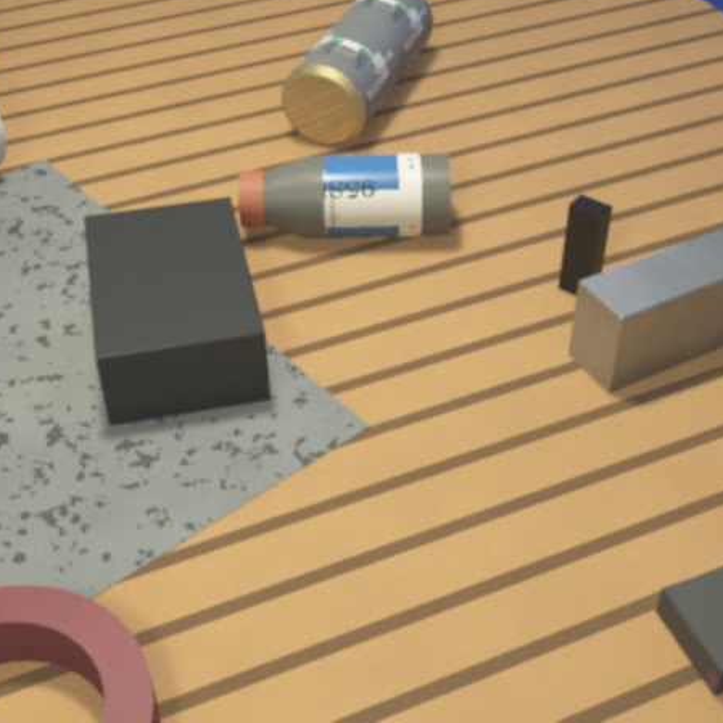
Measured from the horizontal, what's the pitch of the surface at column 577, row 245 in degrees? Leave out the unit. 90
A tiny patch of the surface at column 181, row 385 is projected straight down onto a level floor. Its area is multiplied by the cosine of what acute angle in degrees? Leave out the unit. 90
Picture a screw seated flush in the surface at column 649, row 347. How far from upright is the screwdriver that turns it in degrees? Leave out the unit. 90
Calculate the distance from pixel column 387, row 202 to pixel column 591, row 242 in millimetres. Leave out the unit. 106
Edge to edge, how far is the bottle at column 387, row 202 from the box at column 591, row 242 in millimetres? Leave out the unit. 62
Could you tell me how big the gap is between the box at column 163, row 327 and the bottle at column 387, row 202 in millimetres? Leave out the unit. 12
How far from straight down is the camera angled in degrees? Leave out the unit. 48
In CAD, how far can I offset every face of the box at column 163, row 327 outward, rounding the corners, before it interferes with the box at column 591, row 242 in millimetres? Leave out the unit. 155
